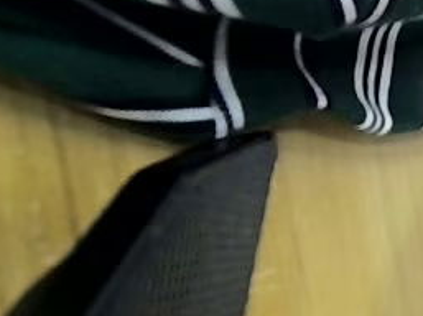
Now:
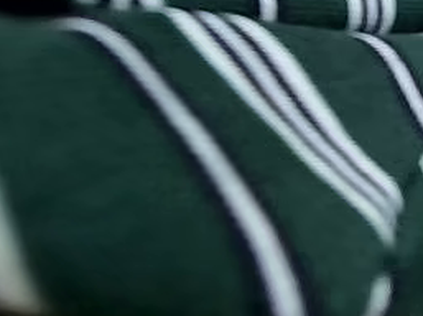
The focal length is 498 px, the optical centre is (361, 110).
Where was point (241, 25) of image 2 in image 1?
moved
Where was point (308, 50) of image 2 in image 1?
moved
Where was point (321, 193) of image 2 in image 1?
moved
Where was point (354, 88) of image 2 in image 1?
moved
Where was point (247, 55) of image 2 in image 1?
moved
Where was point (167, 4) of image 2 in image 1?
moved
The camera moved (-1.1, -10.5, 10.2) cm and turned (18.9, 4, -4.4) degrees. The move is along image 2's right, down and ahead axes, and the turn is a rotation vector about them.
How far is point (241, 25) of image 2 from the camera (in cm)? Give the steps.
Same point in image 1: it moved, so can't triangulate
Depth ≈ 6.5 cm
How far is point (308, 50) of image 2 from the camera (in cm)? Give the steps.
Same point in image 1: it moved, so can't triangulate
Depth ≈ 6.7 cm
